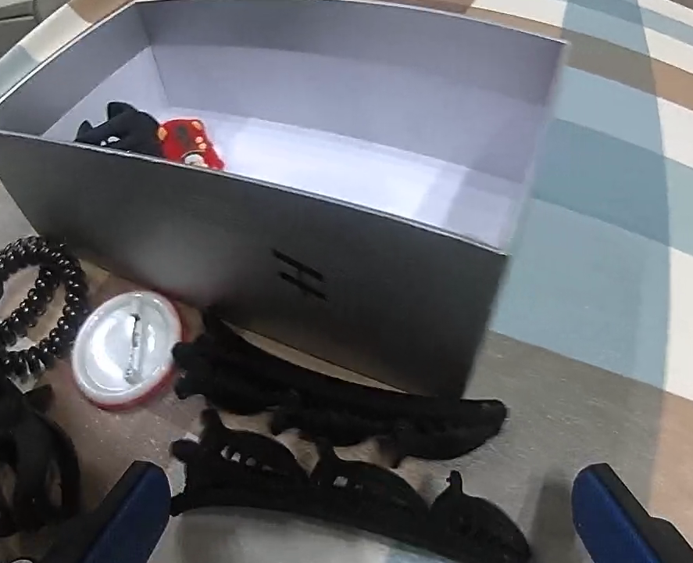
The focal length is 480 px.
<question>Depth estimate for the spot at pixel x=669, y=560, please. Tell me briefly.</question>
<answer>Roughly 58 millimetres.</answer>
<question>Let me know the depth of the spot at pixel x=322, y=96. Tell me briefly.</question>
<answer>Maybe 183 millimetres.</answer>
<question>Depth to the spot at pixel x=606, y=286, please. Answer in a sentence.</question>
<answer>It's roughly 145 millimetres from the lens.</answer>
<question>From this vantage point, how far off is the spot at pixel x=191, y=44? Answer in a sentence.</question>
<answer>Its depth is about 186 millimetres.</answer>
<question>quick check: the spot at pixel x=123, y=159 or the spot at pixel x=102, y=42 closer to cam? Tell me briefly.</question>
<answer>Closer: the spot at pixel x=123, y=159</answer>
